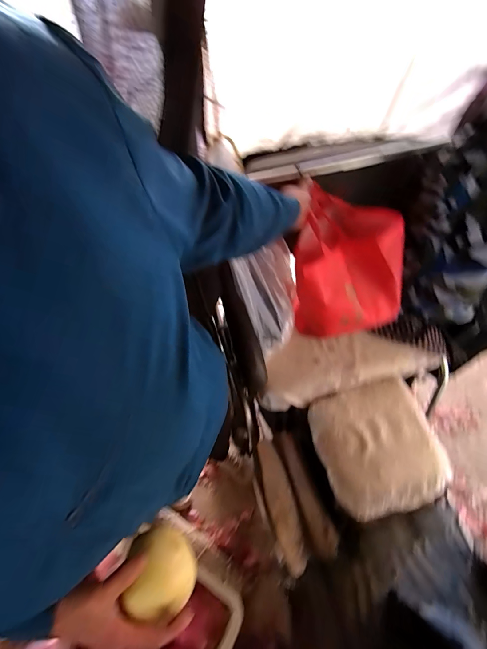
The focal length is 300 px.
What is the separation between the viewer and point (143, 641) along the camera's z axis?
1.088 ft

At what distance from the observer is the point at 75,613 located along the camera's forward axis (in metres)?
0.32

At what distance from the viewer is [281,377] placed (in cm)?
80.0

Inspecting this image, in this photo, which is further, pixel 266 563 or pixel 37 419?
pixel 266 563

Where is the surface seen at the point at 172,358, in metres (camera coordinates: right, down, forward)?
(-0.053, 0.025, 0.223)

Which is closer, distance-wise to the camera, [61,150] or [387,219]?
[61,150]

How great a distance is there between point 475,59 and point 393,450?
0.86 meters

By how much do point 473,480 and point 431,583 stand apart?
653mm

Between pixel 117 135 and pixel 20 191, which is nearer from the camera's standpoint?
pixel 20 191

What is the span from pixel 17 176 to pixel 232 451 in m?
1.28

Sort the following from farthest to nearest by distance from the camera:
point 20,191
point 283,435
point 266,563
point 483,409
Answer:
1. point 483,409
2. point 266,563
3. point 283,435
4. point 20,191

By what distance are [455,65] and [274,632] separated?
5.540 feet

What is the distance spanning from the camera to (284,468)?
2.751 ft

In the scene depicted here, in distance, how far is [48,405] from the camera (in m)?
0.17

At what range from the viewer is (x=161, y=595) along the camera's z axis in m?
0.34

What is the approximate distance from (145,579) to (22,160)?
429 mm

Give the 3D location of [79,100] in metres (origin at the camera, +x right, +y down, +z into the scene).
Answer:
(-0.084, -0.115, 0.153)

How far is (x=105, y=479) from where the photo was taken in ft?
0.68

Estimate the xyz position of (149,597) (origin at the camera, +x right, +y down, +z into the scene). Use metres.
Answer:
(-0.106, 0.310, 0.340)

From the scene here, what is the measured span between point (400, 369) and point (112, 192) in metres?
0.87

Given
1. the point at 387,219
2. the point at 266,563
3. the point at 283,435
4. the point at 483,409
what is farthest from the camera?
the point at 483,409

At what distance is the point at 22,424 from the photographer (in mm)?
159

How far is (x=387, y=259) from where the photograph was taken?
0.67 metres
